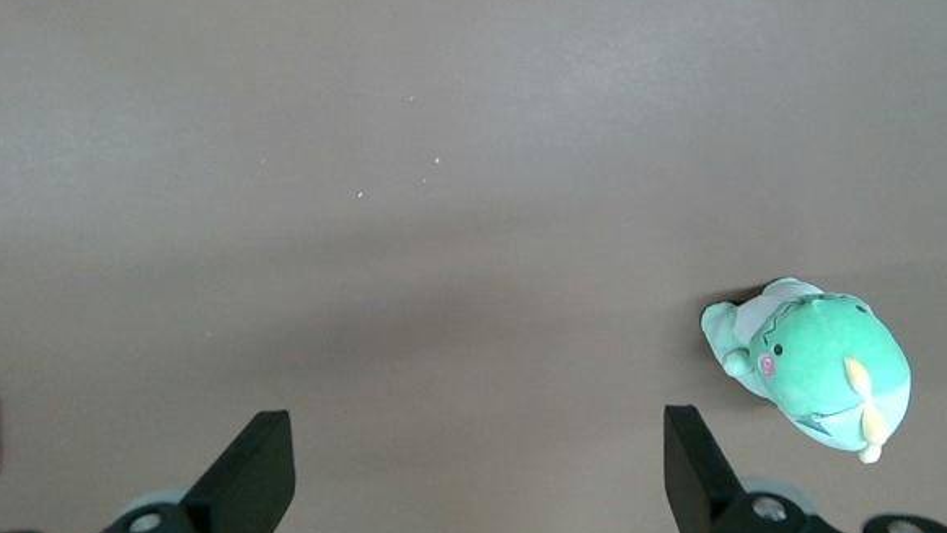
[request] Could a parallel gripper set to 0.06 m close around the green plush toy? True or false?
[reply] False.
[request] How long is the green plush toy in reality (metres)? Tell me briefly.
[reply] That's around 0.148 m.
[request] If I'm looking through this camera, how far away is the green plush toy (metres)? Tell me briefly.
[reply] That's 0.442 m.
